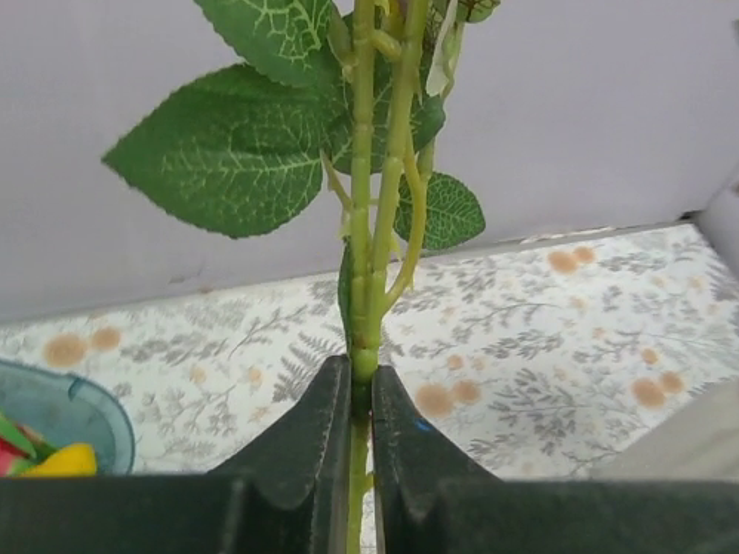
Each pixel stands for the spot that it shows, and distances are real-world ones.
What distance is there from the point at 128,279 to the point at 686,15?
0.644 meters

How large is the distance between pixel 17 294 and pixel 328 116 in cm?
59.8

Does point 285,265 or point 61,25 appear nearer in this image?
point 61,25

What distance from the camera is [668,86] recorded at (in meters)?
0.670

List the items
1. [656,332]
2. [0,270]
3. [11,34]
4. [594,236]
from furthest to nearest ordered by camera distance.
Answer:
[594,236]
[656,332]
[0,270]
[11,34]

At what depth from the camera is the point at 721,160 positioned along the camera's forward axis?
2.695ft

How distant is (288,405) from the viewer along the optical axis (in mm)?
592

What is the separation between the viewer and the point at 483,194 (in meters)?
0.715

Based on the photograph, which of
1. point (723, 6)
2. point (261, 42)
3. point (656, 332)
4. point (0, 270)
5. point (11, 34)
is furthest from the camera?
point (656, 332)

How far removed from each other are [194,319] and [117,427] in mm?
184

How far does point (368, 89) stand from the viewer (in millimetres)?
114

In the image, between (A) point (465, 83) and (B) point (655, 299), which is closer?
(A) point (465, 83)

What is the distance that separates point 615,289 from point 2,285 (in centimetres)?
72.1

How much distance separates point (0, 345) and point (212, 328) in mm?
211

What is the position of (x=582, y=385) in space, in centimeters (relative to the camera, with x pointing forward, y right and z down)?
(66.5, 24.6, 12.6)

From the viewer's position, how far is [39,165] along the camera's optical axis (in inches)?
19.42

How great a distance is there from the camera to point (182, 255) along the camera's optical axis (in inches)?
24.77

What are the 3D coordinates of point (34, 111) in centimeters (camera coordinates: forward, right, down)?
(45.8, -26.3, -13.0)

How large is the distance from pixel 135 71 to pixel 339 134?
406 millimetres

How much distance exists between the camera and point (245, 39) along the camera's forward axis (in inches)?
3.96

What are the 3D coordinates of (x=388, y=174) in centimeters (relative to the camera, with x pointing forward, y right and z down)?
(12.1, 0.4, -2.1)

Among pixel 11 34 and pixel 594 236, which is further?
pixel 594 236

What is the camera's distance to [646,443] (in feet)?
1.710
